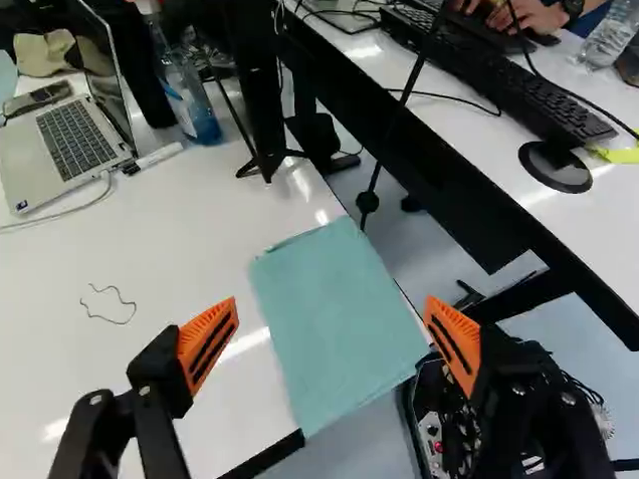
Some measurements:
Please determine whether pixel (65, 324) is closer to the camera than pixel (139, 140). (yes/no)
Yes
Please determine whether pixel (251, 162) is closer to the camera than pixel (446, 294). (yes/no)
Yes
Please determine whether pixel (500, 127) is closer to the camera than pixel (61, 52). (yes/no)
Yes
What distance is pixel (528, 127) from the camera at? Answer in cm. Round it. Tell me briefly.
Close to 32 centimetres.
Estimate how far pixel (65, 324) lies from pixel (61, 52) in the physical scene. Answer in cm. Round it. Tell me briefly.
Close to 82 centimetres.
